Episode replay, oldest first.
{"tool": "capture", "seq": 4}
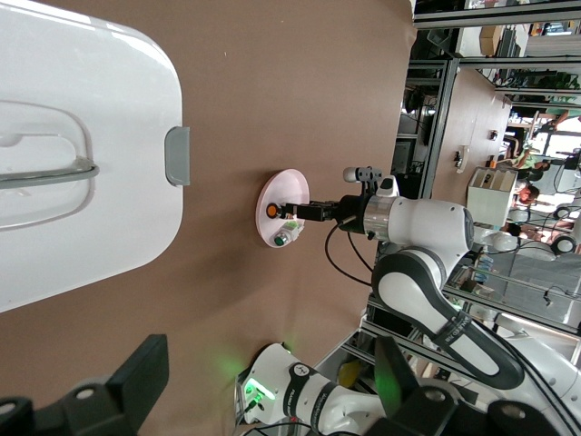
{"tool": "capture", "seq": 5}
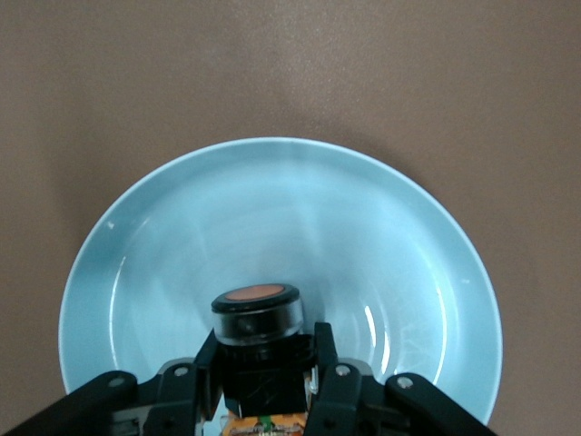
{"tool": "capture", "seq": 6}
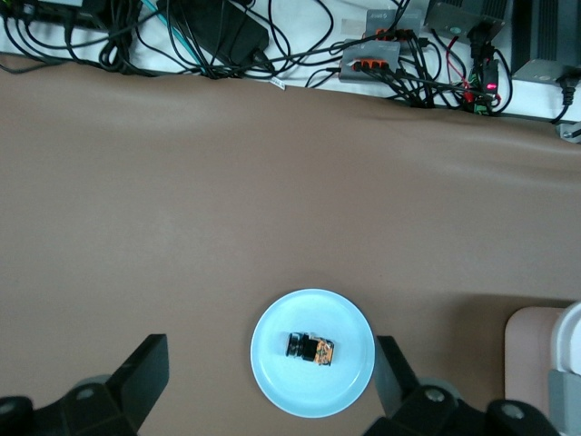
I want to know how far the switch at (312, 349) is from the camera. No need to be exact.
roughly 51 centimetres
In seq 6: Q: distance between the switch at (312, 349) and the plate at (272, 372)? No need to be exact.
roughly 8 centimetres
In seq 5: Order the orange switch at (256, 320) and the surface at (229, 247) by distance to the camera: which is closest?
the orange switch at (256, 320)
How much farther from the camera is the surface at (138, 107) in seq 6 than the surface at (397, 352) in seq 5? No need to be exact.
42 centimetres
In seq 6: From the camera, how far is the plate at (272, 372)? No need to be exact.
roughly 53 centimetres
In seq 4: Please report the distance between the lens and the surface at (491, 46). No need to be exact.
roughly 193 centimetres
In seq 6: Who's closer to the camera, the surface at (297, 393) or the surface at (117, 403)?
the surface at (117, 403)
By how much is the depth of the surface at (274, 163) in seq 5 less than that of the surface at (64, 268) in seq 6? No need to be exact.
40 centimetres
